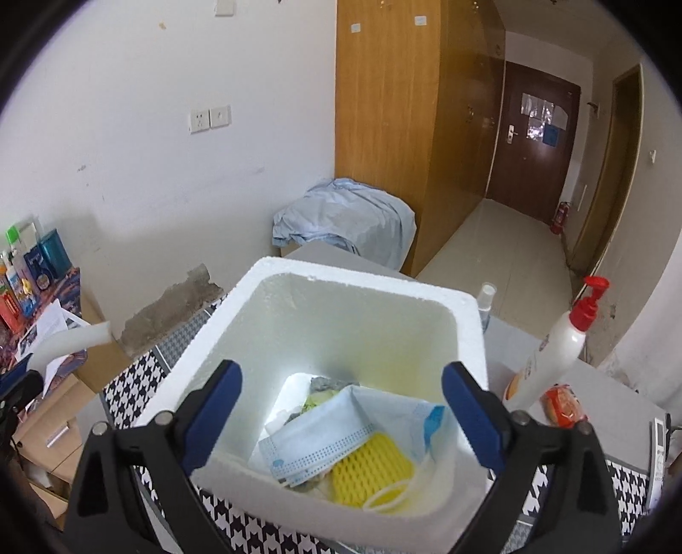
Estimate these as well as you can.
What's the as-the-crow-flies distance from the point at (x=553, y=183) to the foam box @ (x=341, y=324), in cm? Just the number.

374.6

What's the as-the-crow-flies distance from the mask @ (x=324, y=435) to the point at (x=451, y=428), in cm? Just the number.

10.5

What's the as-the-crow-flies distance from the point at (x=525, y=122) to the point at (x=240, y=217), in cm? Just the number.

346.2

